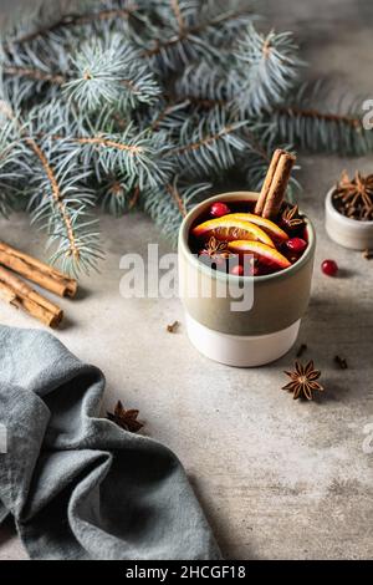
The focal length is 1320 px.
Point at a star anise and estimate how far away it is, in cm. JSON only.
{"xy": [303, 380], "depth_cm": 85.0}
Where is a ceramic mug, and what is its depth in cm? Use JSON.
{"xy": [225, 294], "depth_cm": 82.0}
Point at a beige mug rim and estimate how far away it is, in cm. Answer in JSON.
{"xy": [230, 275], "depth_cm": 81.4}
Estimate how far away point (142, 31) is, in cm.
107.9
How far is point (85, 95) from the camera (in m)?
0.962
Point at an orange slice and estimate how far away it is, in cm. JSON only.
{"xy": [231, 230], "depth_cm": 83.9}
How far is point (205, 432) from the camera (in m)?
0.833
